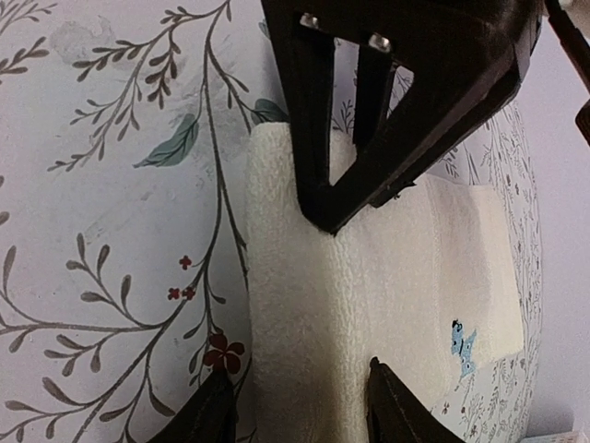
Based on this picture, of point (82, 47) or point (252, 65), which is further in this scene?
point (252, 65)

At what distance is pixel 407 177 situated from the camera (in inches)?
4.52

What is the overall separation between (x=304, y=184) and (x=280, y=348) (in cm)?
5.4

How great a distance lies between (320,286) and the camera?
0.328ft

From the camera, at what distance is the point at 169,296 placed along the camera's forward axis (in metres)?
0.09

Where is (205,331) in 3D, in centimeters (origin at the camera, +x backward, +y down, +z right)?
(-9.4, 3.6, -3.0)

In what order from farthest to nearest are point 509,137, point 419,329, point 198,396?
point 509,137
point 419,329
point 198,396

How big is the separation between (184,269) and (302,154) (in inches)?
2.02

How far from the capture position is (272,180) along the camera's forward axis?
0.341 feet

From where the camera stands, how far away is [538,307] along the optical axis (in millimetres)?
373

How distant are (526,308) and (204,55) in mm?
435

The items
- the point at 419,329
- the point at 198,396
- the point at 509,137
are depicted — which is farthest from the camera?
the point at 509,137

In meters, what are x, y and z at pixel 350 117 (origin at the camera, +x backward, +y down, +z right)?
(-0.147, -0.050, 0.027)

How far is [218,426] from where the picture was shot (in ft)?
0.24

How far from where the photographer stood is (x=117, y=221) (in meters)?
0.08

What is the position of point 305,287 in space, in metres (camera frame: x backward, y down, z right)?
(-0.100, 0.022, 0.003)

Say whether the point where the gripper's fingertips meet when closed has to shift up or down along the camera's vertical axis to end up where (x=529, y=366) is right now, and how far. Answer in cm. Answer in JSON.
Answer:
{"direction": "down", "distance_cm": 16.4}

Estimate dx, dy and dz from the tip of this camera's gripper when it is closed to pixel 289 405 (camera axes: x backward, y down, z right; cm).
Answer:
(0.0, 1.0, -0.4)

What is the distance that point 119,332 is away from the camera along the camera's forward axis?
0.08m

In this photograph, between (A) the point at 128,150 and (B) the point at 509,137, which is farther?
(B) the point at 509,137

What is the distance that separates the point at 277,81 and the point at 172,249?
0.262 ft

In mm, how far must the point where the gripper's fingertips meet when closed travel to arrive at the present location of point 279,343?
14

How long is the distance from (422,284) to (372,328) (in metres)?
0.05

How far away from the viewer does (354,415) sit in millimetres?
87

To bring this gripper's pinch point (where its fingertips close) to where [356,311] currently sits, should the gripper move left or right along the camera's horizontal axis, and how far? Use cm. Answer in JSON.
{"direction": "right", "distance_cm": 1.9}

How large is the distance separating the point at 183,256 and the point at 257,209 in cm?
2.9
